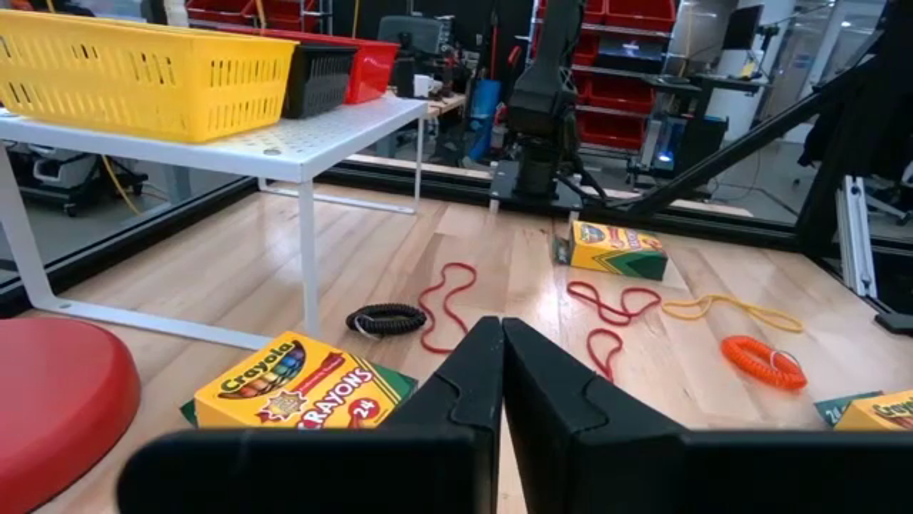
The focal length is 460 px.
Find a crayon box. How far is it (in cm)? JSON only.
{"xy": [291, 384], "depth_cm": 25.3}
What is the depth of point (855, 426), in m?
0.286
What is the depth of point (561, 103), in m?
0.557
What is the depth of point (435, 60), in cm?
222.1
